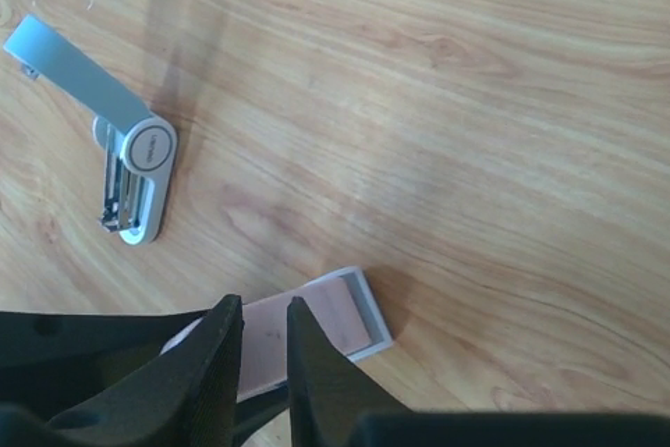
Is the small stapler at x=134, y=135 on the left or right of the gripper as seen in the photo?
Horizontally, the small stapler at x=134, y=135 is offset from the gripper to the left.
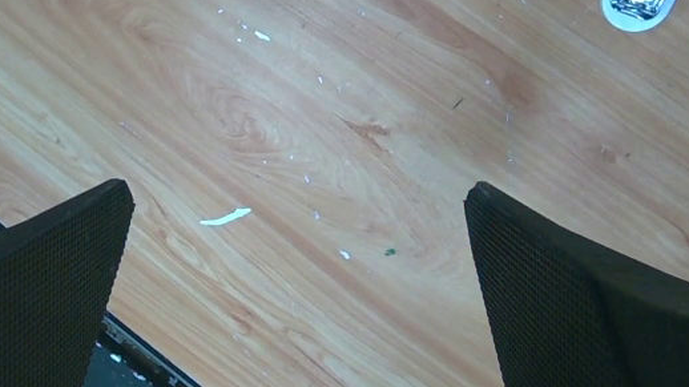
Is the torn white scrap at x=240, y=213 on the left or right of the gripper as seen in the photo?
Horizontally, the torn white scrap at x=240, y=213 is offset from the gripper to the left.
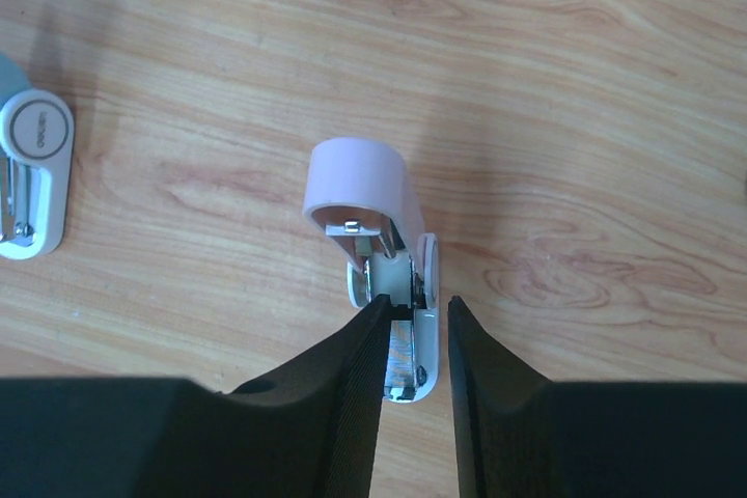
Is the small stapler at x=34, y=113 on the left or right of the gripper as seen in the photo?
Horizontally, the small stapler at x=34, y=113 is offset from the gripper to the left.
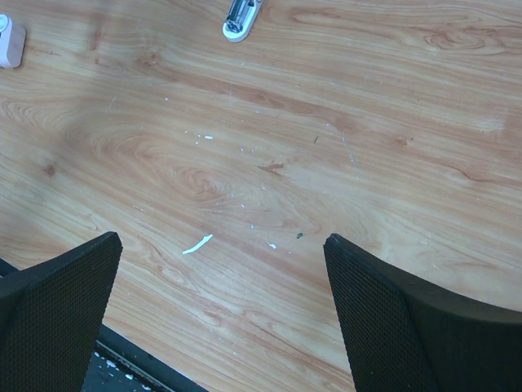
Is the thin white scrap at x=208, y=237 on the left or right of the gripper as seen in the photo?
Horizontally, the thin white scrap at x=208, y=237 is offset from the gripper to the left.
